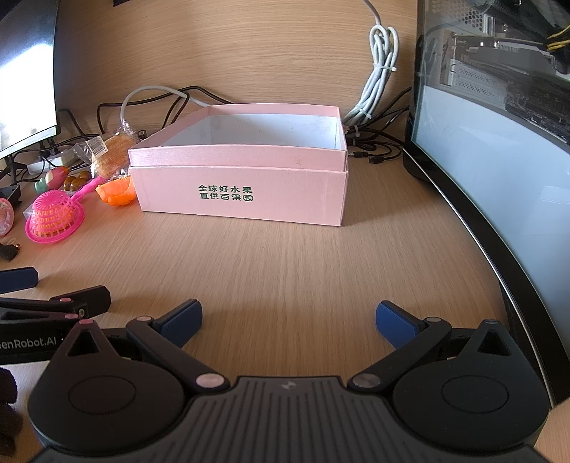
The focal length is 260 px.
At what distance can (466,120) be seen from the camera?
0.194 meters

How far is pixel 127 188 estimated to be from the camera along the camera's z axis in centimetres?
24.7

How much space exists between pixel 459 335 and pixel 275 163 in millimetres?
170

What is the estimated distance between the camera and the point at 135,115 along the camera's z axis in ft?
1.317

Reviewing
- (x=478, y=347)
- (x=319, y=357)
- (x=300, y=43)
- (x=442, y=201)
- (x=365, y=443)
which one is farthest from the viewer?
(x=300, y=43)

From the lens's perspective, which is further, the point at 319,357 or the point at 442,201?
the point at 442,201

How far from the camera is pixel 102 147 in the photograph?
0.281m

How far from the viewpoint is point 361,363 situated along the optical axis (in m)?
0.131

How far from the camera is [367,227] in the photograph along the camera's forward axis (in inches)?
9.00

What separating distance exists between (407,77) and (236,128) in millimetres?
283

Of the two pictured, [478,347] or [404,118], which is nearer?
[478,347]

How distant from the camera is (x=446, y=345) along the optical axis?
75 millimetres

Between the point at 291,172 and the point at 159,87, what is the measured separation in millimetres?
341

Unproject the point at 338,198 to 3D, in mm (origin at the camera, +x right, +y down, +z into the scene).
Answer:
(41, -33, 210)

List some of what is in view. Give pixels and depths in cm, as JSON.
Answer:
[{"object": "pink box", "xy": [242, 196], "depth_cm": 22.1}]

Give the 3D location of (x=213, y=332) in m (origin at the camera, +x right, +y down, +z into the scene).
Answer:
(-0.044, 0.055, 0.146)

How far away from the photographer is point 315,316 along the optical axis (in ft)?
0.515

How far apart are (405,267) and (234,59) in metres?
0.387
